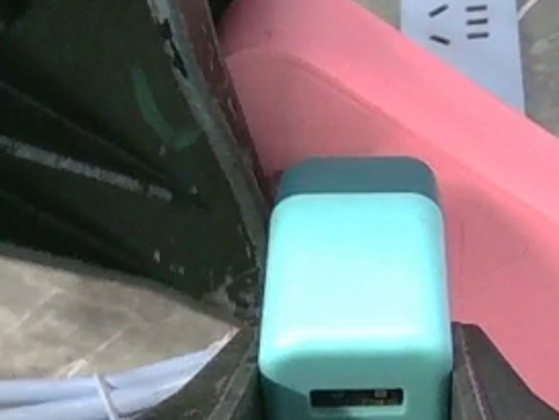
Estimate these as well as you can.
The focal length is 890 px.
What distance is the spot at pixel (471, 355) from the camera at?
4.8in.
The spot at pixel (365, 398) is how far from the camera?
4.7in.
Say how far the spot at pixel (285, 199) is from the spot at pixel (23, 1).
2.0in.
